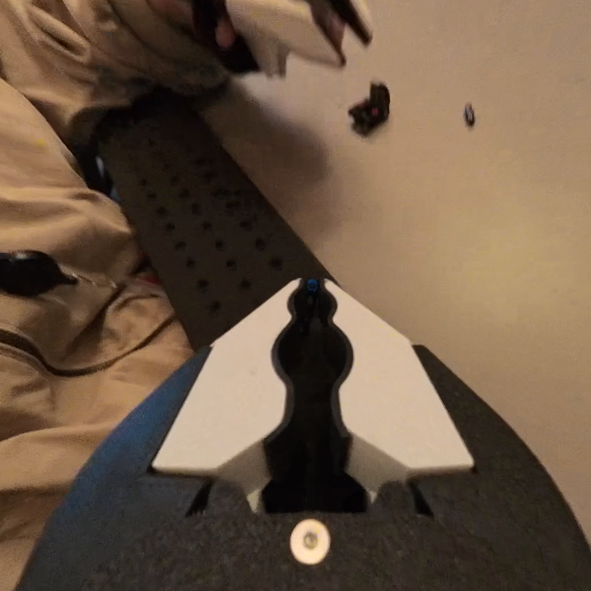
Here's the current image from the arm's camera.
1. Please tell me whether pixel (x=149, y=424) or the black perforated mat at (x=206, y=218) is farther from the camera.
the black perforated mat at (x=206, y=218)
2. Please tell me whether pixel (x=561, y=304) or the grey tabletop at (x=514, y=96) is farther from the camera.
the grey tabletop at (x=514, y=96)
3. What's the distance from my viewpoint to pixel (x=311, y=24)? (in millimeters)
164 mm
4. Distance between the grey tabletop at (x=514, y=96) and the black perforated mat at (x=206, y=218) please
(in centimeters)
24.3 cm
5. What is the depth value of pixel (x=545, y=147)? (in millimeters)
213 mm
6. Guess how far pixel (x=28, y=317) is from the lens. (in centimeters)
21.4 cm
